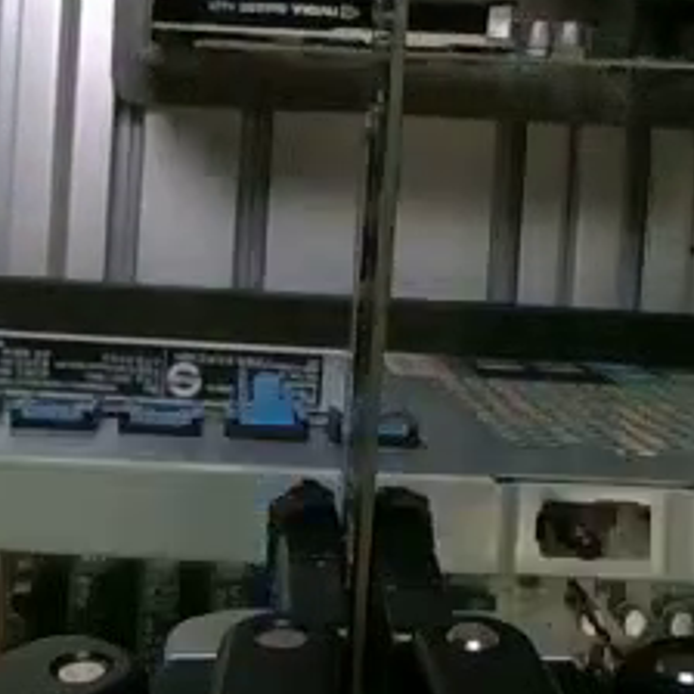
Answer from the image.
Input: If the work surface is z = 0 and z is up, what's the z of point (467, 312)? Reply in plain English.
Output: Relative to the work surface, the height of point (467, 312) is 0.6 inches.
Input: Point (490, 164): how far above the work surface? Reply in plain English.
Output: Relative to the work surface, the height of point (490, 164) is 0.0 inches.
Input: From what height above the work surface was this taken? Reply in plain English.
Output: The lens's height over the work surface is 14.8 inches.
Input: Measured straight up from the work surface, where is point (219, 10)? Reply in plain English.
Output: Measured up from the work surface, point (219, 10) is at 3.1 inches.
